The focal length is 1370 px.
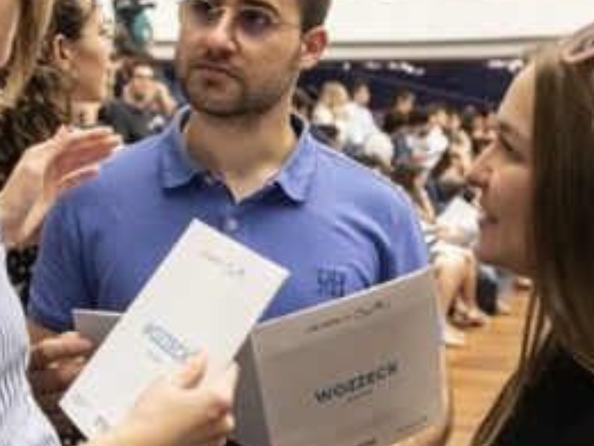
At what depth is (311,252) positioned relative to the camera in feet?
6.02

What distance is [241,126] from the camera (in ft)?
6.18

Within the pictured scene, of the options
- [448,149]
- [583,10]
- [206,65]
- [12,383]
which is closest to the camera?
[12,383]

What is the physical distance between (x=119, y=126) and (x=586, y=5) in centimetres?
1167

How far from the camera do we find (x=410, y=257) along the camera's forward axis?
1920mm

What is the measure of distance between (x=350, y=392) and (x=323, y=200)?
42cm

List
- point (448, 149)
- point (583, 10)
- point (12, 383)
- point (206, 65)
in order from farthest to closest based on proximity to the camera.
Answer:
point (583, 10)
point (448, 149)
point (206, 65)
point (12, 383)

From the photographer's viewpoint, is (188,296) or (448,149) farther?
(448,149)

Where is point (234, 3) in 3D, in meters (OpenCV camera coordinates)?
(-0.09, -0.30, 1.88)

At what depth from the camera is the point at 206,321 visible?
1.25m

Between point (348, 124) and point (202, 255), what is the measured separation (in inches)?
419

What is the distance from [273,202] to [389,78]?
53.6ft

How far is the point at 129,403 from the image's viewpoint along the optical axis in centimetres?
125

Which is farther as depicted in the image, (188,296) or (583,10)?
(583,10)

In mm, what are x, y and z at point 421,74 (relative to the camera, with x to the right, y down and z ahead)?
(1635, -1960, 18000)

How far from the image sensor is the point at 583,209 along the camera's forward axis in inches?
47.8

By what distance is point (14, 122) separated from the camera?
7.77 ft

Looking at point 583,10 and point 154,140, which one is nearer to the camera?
point 154,140

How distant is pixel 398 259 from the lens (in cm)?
190

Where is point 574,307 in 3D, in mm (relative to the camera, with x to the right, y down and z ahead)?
(246, 74, 1229)

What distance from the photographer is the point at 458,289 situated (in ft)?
28.9

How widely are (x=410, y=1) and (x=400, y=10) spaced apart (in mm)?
157

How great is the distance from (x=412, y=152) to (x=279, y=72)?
1029 cm
